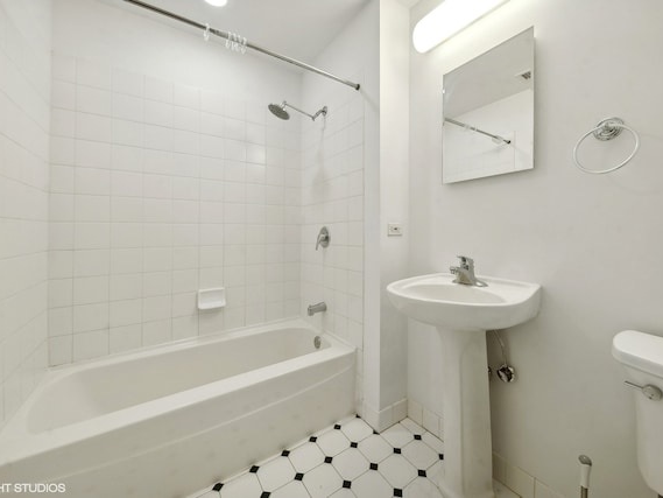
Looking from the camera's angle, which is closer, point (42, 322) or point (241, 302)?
point (42, 322)

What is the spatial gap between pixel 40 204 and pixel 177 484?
55.2 inches

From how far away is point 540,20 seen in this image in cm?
99

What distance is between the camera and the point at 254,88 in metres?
1.97

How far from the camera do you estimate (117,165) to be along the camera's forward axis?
157cm

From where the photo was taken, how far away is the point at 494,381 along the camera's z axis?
3.73 feet

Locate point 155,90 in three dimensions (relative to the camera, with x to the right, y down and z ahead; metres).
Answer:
(-1.06, -0.96, 1.66)

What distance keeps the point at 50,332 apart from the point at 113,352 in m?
0.30

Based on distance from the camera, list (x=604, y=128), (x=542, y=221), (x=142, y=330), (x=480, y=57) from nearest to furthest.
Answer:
1. (x=604, y=128)
2. (x=542, y=221)
3. (x=480, y=57)
4. (x=142, y=330)

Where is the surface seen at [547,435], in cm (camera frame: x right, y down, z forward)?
(83, 71, 98)

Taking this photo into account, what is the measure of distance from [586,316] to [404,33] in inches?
64.8

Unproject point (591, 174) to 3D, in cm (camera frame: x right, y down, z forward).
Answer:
(88, -25, 86)

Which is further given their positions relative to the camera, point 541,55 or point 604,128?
point 541,55

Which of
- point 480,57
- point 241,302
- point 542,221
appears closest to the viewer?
point 542,221

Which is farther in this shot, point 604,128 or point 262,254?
point 262,254

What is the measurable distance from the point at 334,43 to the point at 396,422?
239 cm

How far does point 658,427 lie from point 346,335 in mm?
1260

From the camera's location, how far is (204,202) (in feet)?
5.93

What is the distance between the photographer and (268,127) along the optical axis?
2017 millimetres

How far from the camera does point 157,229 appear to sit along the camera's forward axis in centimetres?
168

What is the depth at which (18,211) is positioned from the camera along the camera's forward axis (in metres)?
1.14

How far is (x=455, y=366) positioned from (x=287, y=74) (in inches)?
89.6

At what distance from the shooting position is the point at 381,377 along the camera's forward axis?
56.5 inches
